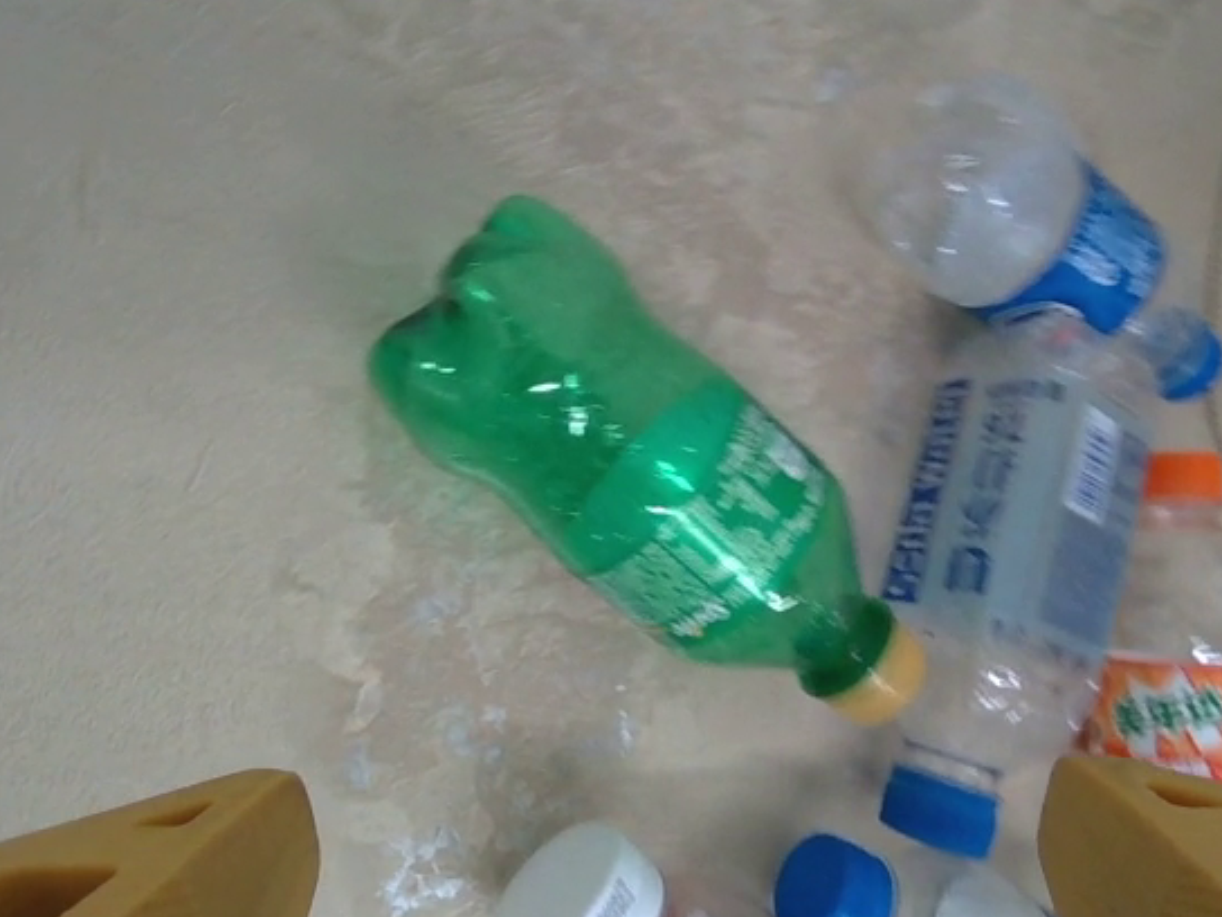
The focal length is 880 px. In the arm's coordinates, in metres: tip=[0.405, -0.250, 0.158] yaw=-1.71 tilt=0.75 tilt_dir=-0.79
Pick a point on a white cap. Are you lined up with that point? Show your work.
White cap: at (578, 913)
Going straight down, the gripper lands at: (392, 681)
Offset right in the image ≈ 0.034 m
Offset up in the image ≈ -0.049 m
Image right, in the arm's axes = (cos(yaw), sin(yaw)) = (cos(-1.71), sin(-1.71)) = (-0.139, -0.990)
Image up, in the arm's axes = (-sin(yaw), cos(yaw)) = (0.990, -0.139)
Move = offset right · image right + offset up · image up = 0.034 · (-0.139, -0.990) + (-0.049) · (0.990, -0.139) = (-0.053, -0.027) m
Goal = tip + move = (0.405, -0.250) + (-0.053, -0.027) = (0.352, -0.277) m
Length of the move = √((-0.053)² + (-0.027)²) = 0.059 m
Lined up (within 0.02 m)? 0.059 ≥ 0.02, so no
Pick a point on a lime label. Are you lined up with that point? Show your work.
Lime label: at (713, 554)
Going straight down, the gripper lands at: (392, 681)
Offset right in the image ≈ 0.053 m
Offset up in the image ≈ 0.031 m
Image right, in the arm's axes = (cos(yaw), sin(yaw)) = (cos(-1.71), sin(-1.71)) = (-0.139, -0.990)
Image up, in the arm's axes = (-sin(yaw), cos(yaw)) = (0.990, -0.139)
Move = offset right · image right + offset up · image up = 0.053 · (-0.139, -0.990) + 0.031 · (0.990, -0.139) = (0.023, -0.057) m
Goal = tip + move = (0.405, -0.250) + (0.023, -0.057) = (0.428, -0.307) m
Length of the move = √(0.023² + (-0.057)²) = 0.061 m
Lined up (within 0.02 m)? 0.061 ≥ 0.02, so no
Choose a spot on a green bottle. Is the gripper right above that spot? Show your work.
Green bottle: at (533, 380)
Going straight down, the gripper lands at: (392, 681)
Offset right in the image ≈ 0.014 m
Offset up in the image ≈ 0.065 m
Image right, in the arm's axes = (cos(yaw), sin(yaw)) = (cos(-1.71), sin(-1.71)) = (-0.139, -0.990)
Image up, in the arm's axes = (-sin(yaw), cos(yaw)) = (0.990, -0.139)
Move = offset right · image right + offset up · image up = 0.014 · (-0.139, -0.990) + 0.065 · (0.990, -0.139) = (0.062, -0.023) m
Goal = tip + move = (0.405, -0.250) + (0.062, -0.023) = (0.467, -0.273) m
Length of the move = √(0.062² + (-0.023)²) = 0.066 m
Lined up (within 0.02 m)? 0.066 ≥ 0.02, so no
